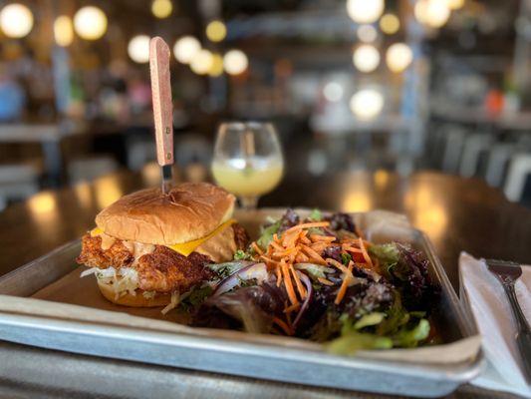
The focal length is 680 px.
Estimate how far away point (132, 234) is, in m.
0.526
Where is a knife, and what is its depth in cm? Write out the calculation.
Pixel: (161, 108)
Opposite edges: (157, 36), (167, 192)
Span in pixels = √((167 - 157)² + (192 - 36)²) = 156 px
Actual span ≈ 11.9 cm
Depth = focal length × actual span / span in pixels = 680 × 11.9 / 156 = 51.9 cm
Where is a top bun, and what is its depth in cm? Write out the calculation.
Pixel: (167, 213)
Opposite edges: (96, 223), (233, 204)
Span in pixels = √((233 - 96)² + (223 - 204)²) = 138 px
Actual span ≈ 11.0 cm
Depth = focal length × actual span / span in pixels = 680 × 11.0 / 138 = 54.2 cm
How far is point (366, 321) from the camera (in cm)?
43.1
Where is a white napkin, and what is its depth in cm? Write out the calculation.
Pixel: (496, 323)
Opposite edges: (482, 260), (511, 392)
Span in pixels = √((511 - 482)² + (392 - 260)²) = 135 px
Actual span ≈ 9.1 cm
Depth = focal length × actual span / span in pixels = 680 × 9.1 / 135 = 45.8 cm
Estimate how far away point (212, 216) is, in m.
0.563
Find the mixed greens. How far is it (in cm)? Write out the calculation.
Pixel: (322, 287)
Opposite edges: (192, 293), (437, 293)
Span in pixels = 437 - 192 = 245 px
Actual span ≈ 17.3 cm
Depth = focal length × actual span / span in pixels = 680 × 17.3 / 245 = 48.0 cm
